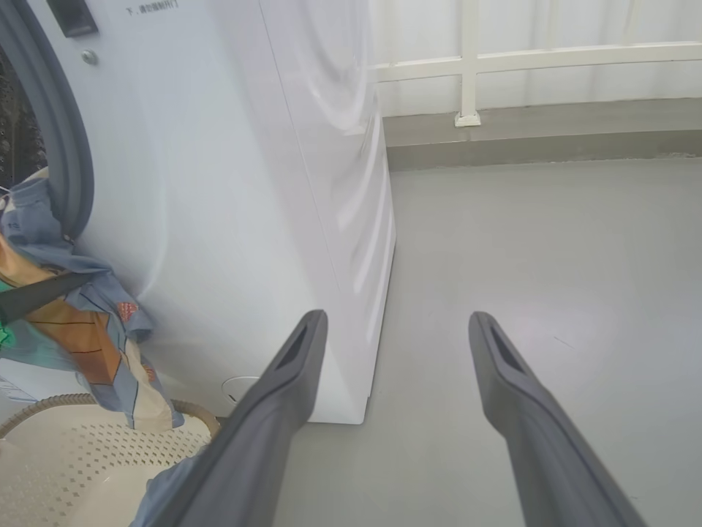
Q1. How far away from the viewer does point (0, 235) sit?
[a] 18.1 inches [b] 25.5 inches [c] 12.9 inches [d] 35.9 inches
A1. c

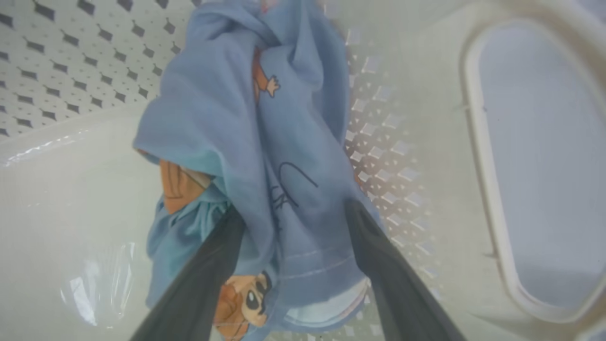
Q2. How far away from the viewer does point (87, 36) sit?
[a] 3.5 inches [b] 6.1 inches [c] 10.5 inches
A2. a

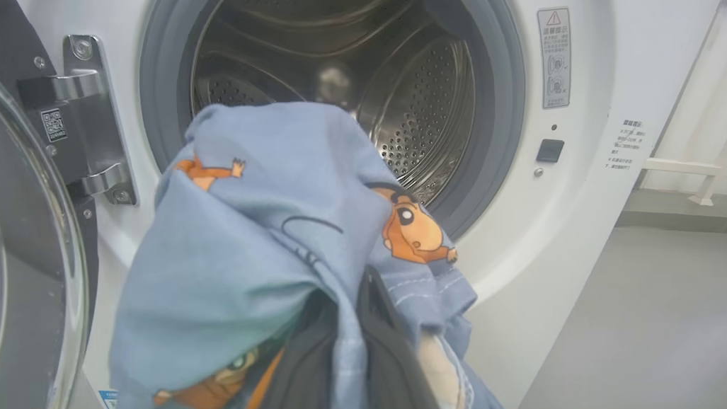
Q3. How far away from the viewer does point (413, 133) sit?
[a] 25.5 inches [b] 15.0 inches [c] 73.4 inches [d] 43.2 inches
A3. b

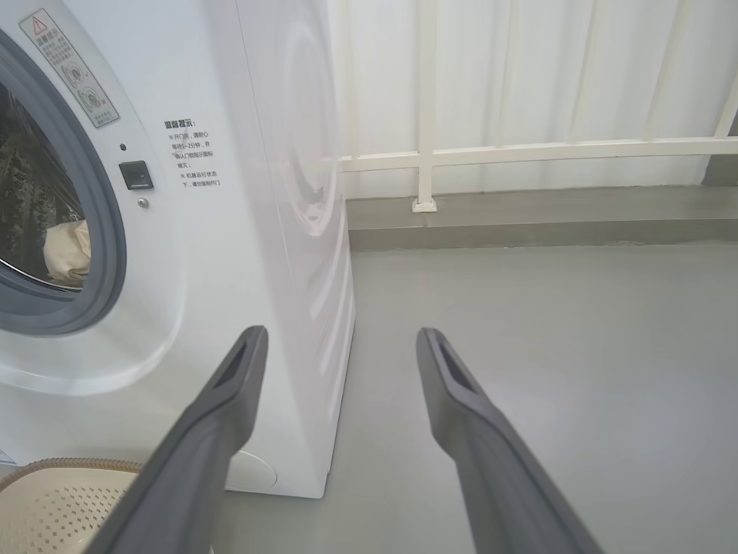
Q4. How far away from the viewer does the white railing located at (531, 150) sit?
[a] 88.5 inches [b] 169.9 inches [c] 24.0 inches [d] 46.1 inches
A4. d

